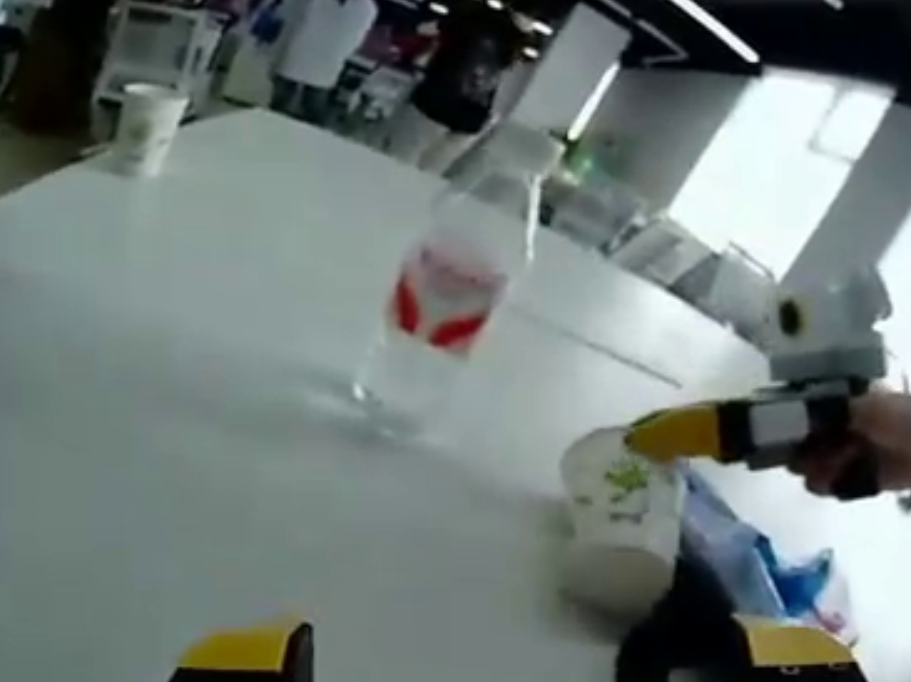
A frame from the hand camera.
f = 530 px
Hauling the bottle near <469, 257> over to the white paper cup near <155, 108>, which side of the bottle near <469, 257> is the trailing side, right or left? right
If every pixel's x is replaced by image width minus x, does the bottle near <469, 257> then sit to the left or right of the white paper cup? left
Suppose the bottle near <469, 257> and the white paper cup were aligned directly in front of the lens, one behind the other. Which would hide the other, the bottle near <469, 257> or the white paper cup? the bottle
